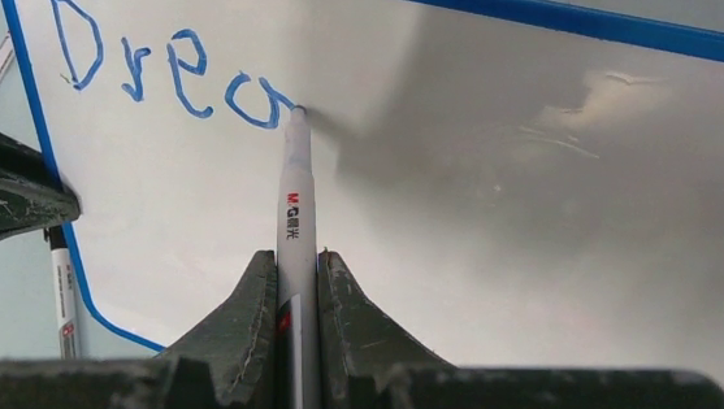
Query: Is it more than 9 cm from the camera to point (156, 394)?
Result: no
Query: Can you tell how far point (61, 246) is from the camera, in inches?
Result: Roughly 13 in from the viewpoint.
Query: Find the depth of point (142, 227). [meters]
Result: About 0.23 m.
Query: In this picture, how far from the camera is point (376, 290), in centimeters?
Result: Roughly 22 cm from the viewpoint.
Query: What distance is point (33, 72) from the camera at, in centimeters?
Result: I'd say 20 cm.
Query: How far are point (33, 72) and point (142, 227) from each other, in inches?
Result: Looks like 3 in.
